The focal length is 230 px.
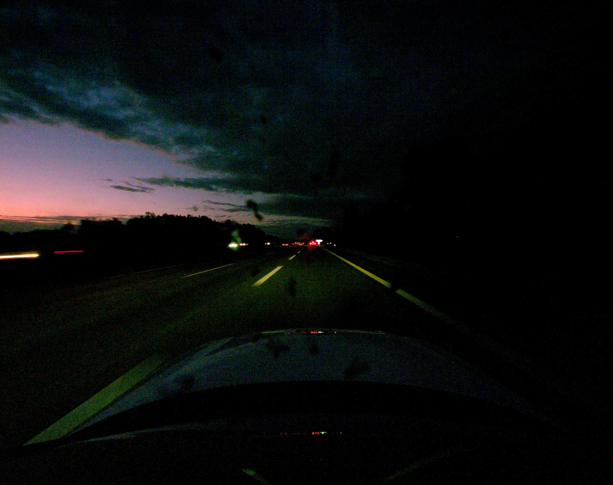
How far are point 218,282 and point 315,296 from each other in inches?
175

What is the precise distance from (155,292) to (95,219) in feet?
306

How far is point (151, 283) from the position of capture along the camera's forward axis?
8.98 m

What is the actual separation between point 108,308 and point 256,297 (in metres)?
3.42

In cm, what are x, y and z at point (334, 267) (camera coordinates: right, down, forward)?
(139, 151, 1315)

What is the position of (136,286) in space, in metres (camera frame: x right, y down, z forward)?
(-6.38, 1.63, 8.40)

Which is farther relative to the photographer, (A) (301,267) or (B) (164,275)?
(A) (301,267)

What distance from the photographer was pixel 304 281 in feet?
28.8

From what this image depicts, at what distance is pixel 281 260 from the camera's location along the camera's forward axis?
1910 centimetres

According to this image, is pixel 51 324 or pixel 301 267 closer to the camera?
pixel 51 324

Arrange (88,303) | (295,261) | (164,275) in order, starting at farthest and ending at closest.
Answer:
(295,261) → (164,275) → (88,303)

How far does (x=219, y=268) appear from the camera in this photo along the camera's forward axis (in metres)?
13.6

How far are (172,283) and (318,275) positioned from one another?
583cm

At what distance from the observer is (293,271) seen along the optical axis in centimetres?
1179

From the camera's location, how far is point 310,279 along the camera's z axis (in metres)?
9.21

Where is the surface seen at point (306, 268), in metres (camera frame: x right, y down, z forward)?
(-0.23, 1.53, 12.96)

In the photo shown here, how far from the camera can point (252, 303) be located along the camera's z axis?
5.74 m

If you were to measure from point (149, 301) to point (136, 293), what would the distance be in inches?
62.7

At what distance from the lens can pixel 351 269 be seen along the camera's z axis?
1210 centimetres

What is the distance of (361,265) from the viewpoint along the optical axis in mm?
14221

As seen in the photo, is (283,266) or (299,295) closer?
(299,295)

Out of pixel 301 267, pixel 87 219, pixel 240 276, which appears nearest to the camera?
pixel 240 276

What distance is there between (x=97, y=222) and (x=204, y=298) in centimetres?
9137
